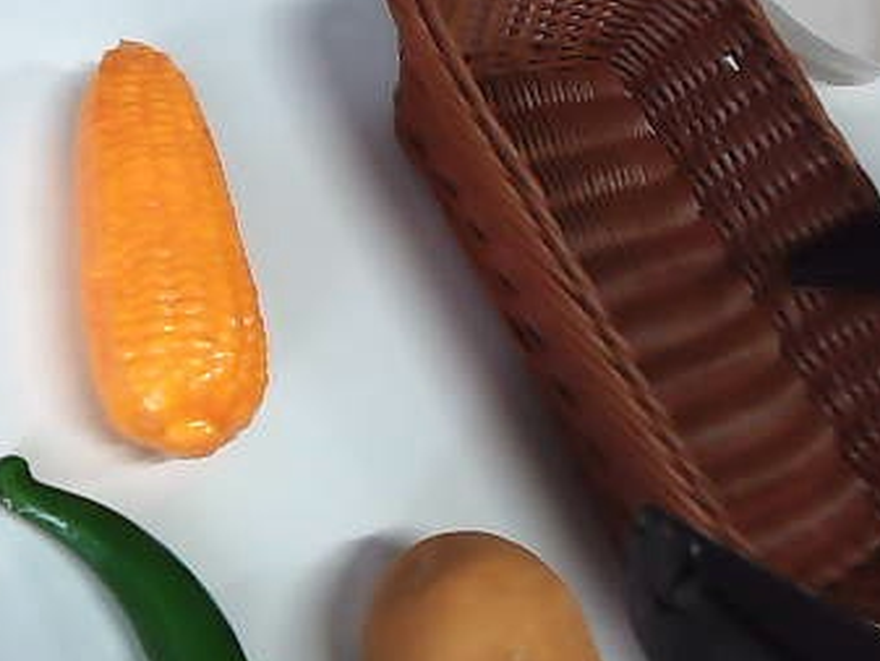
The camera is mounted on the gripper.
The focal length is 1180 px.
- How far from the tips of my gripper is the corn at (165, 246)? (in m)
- About 0.201 m from the corn at (165, 246).
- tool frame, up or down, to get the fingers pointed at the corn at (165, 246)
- Move down.
